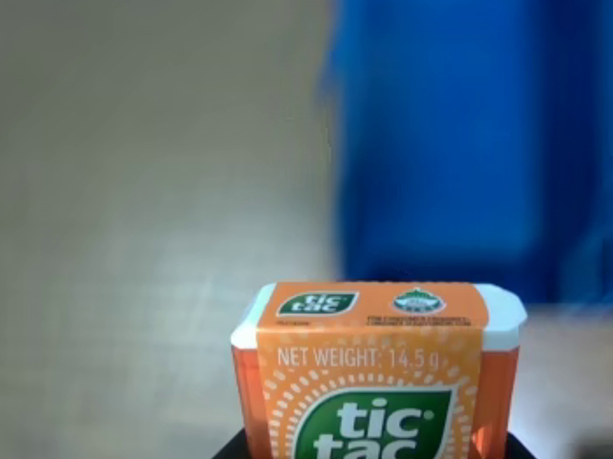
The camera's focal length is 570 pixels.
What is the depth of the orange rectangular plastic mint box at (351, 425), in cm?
7.0
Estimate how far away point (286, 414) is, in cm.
6.9
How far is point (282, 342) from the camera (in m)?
0.066
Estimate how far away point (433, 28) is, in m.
0.242
